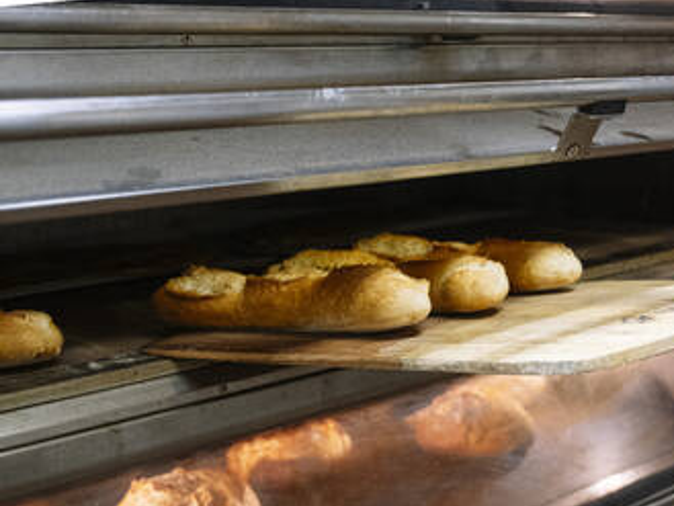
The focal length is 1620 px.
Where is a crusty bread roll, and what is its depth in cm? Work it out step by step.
Position in the image: (296, 300)
Edges: (154, 300), (429, 300)
Span in pixels = 429 - 154 = 275 px
Physical span ≈ 24.6 cm
Distance from the camera = focal length * physical span / span in pixels = 1620 * 24.6 / 275 = 144.9 cm
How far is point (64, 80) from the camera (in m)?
1.353
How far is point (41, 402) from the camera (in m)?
1.337
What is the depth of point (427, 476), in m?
1.616
